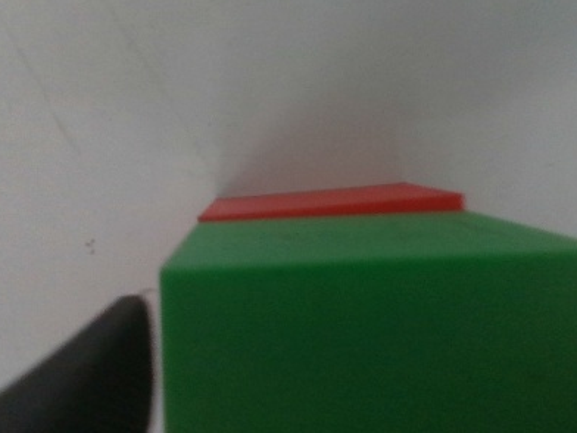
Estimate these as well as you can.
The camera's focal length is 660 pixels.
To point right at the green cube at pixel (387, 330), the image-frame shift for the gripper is up.
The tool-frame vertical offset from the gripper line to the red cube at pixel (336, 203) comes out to 0.7 cm up.
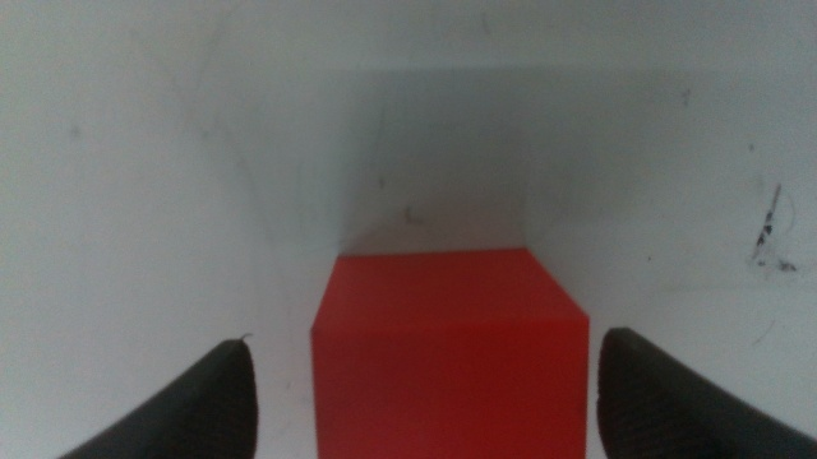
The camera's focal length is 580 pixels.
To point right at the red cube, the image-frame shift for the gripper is up.
